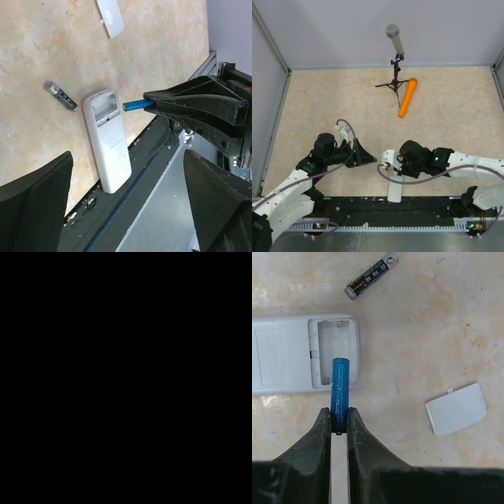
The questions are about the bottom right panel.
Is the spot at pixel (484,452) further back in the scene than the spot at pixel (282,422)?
yes
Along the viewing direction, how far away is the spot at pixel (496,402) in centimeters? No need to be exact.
about 23 centimeters
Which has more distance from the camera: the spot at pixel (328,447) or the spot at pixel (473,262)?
the spot at pixel (473,262)
